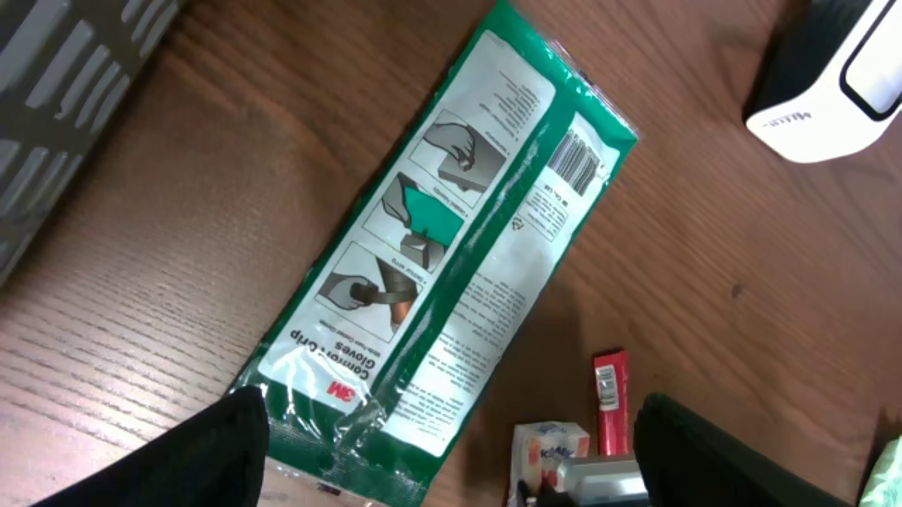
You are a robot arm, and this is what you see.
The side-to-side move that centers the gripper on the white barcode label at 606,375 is 11.3 centimeters to the right.
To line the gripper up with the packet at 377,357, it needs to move 4.5 centimeters to the left.
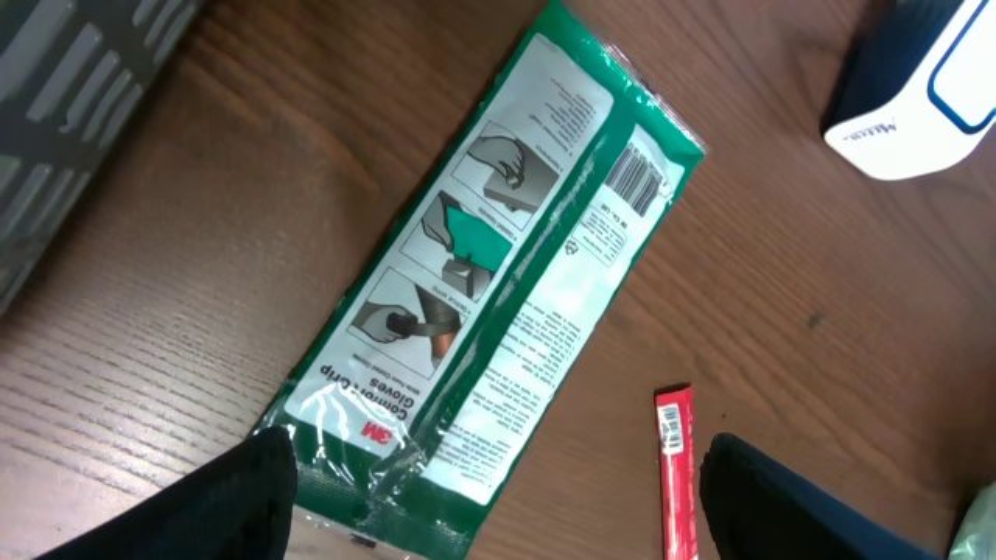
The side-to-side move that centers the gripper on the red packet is 11.6 centimeters to the right.
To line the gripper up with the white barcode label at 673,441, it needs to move 11.7 centimeters to the right.
